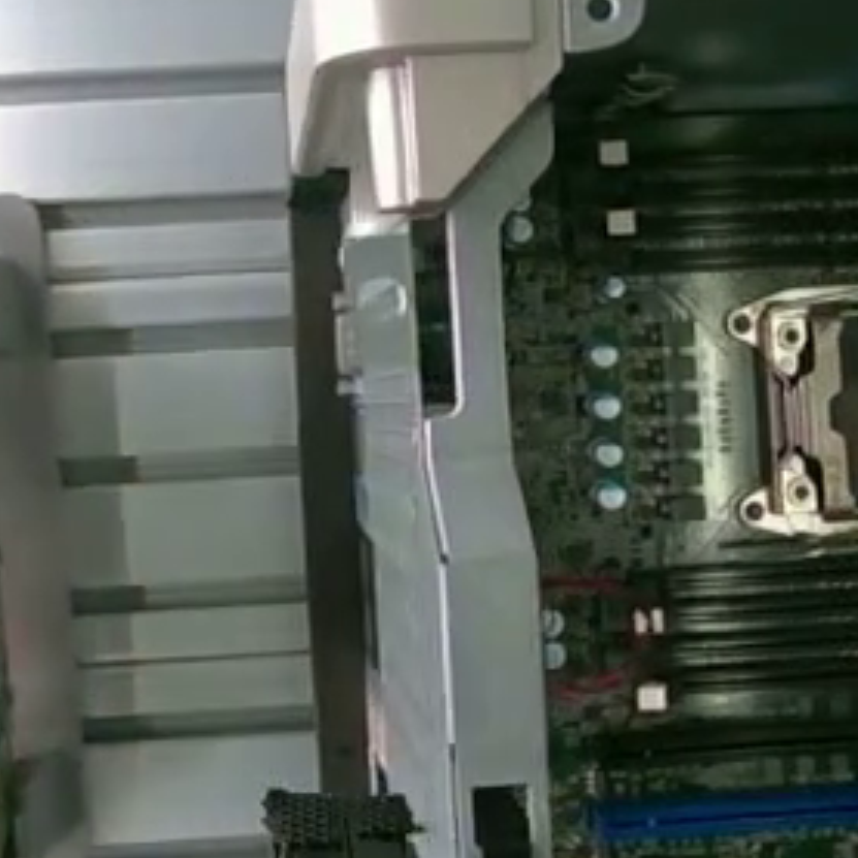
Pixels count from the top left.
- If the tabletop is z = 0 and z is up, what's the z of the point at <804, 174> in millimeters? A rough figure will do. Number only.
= 20
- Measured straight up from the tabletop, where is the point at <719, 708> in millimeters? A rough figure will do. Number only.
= 18
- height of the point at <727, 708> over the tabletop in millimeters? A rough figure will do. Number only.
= 18
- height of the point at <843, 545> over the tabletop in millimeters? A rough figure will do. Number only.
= 20
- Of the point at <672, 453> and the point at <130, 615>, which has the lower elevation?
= point at <130, 615>
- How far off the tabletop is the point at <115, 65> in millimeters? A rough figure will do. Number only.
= 0
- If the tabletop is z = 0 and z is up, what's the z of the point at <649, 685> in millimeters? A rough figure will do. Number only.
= 27
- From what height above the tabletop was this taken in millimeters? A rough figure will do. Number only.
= 379
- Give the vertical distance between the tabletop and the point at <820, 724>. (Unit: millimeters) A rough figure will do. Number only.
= 18
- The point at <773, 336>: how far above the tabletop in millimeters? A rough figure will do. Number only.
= 20
